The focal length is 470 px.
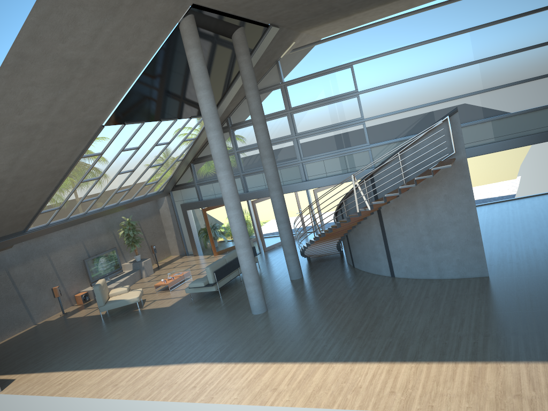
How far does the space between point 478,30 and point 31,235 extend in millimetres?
14789

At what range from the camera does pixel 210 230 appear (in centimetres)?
1899

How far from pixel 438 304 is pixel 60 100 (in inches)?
344

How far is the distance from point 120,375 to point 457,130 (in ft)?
27.8

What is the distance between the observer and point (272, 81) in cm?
1657

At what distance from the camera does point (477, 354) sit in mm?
7160

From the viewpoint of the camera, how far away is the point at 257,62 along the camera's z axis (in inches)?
602

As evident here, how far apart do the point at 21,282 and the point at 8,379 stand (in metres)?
4.76

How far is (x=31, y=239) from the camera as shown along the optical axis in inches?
611

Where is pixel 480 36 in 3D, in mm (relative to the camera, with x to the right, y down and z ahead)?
(6179, -5044, 14176)

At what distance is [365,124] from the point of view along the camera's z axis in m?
15.6

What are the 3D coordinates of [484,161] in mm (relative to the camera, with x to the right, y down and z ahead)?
(12218, -2568, 27605)

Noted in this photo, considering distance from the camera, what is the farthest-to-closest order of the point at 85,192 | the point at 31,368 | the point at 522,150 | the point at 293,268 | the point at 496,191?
the point at 522,150, the point at 496,191, the point at 85,192, the point at 293,268, the point at 31,368

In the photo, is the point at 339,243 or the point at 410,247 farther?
the point at 339,243

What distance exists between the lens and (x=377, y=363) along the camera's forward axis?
762 centimetres

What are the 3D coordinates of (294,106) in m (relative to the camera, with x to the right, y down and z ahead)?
(0.69, -3.43, 16.41)

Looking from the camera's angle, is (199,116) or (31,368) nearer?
(31,368)

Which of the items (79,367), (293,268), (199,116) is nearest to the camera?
(79,367)

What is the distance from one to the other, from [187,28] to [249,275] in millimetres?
5717

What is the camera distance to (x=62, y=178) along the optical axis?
1291 cm

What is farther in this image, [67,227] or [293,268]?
[67,227]

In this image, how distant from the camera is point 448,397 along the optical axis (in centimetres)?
628

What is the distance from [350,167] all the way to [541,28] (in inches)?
269
